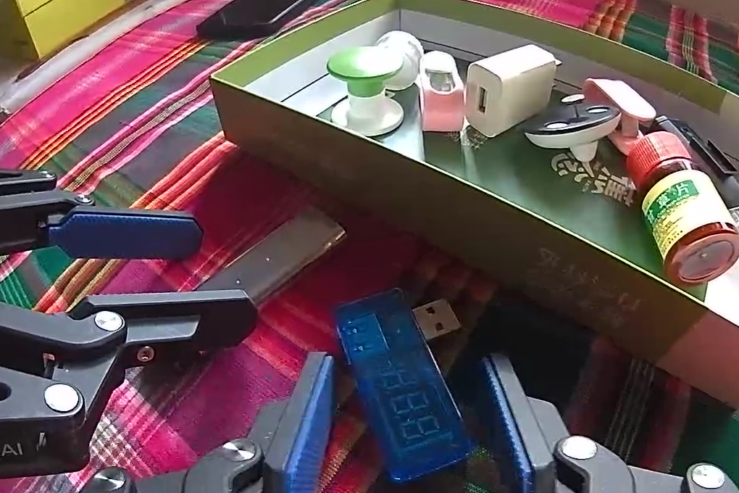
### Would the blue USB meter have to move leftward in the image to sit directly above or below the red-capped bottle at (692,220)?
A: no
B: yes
A: no

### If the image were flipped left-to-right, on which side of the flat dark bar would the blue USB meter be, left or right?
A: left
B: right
A: left

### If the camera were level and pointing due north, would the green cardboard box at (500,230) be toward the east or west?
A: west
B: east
B: east

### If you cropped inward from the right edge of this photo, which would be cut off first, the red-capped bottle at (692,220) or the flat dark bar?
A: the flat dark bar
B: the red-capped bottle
B: the red-capped bottle

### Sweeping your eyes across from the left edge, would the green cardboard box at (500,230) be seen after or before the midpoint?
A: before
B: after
B: after

